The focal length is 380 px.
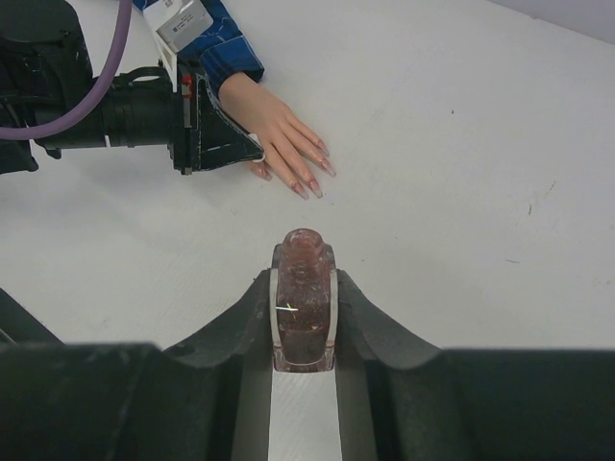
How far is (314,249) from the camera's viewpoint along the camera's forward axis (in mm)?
121

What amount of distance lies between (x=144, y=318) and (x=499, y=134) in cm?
46.9

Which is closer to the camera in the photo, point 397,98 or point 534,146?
point 534,146

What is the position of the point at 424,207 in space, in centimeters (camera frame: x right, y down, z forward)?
(13.3, -3.1, 43.1)

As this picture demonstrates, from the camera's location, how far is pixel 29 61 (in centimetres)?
27.0

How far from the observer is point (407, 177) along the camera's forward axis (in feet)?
1.468

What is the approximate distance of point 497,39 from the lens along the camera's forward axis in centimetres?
51.6

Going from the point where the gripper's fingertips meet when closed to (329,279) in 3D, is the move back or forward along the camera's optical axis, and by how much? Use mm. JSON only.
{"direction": "back", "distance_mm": 33}

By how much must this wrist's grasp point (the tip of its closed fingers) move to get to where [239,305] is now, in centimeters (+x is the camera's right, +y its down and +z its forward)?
(-1.8, 0.2, -4.4)

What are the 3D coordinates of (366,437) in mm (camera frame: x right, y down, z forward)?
(10, 36, 66)

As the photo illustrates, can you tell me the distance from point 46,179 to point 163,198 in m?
0.172

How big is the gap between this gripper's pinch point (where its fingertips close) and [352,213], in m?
0.295

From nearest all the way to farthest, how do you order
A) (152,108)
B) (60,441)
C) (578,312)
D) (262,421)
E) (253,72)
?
(60,441) < (262,421) < (152,108) < (578,312) < (253,72)

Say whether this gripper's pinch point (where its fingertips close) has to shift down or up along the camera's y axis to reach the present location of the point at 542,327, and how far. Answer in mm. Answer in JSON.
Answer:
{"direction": "down", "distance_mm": 75}

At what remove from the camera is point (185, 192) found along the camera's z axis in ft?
1.528

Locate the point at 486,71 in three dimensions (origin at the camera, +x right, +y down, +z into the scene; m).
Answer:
(0.237, -0.218, 0.497)

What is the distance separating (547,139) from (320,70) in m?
0.304

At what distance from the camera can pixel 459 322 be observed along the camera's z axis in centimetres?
38.1

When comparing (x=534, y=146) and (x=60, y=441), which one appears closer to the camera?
(x=60, y=441)

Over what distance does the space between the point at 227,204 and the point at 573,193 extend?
400 millimetres

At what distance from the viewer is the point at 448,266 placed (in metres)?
0.403

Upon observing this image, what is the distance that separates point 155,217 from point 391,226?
283mm

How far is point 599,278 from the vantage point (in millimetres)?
384

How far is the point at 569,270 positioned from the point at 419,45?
352mm

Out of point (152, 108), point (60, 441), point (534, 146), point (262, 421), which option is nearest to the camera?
point (60, 441)

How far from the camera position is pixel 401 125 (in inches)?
18.73

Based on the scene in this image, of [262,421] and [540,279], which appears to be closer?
[262,421]
